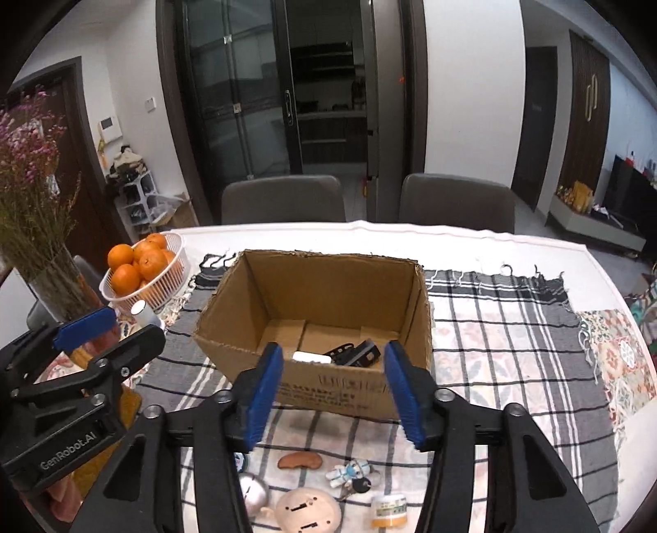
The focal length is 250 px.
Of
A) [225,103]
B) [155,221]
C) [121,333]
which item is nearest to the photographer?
[121,333]

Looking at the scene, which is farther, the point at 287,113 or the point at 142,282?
the point at 287,113

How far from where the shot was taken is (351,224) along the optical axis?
649 mm

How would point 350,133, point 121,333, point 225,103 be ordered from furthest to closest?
point 350,133 → point 225,103 → point 121,333

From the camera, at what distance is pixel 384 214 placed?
177.5 centimetres

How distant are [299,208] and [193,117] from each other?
4.446ft

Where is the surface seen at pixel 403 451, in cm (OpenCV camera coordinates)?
(8.9, 21.2, 25.6)

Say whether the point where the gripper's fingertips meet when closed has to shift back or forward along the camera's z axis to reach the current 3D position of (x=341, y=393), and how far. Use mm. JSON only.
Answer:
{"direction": "forward", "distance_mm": 103}

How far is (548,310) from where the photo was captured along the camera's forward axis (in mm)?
381

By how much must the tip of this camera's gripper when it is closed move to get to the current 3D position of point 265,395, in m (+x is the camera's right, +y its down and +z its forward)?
(-0.026, 0.006, -0.042)

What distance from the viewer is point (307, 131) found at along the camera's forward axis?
9.451 ft

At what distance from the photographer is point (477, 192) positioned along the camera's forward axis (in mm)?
616

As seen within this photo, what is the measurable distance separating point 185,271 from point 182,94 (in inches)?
58.27

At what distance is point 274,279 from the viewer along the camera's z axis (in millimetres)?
351

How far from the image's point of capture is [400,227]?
624 millimetres

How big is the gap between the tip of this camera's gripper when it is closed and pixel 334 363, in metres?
0.22

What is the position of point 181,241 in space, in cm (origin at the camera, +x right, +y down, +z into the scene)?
(-36.9, -10.0, 53.5)

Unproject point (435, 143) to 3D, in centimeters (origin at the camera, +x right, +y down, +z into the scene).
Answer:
(56.3, -75.7, 114.4)

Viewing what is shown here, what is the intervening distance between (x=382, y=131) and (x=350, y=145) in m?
1.78

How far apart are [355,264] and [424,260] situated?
27.8cm

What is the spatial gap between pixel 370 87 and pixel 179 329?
1.55 m

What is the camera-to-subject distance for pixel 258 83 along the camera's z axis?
1.09 m

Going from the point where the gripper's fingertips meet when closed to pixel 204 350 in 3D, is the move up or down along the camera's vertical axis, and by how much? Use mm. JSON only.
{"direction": "down", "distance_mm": 36}

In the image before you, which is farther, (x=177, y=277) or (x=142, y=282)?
(x=177, y=277)

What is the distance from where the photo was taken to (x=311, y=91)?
8.886 feet

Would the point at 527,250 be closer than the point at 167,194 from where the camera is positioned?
Yes

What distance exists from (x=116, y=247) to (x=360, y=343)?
0.63 meters
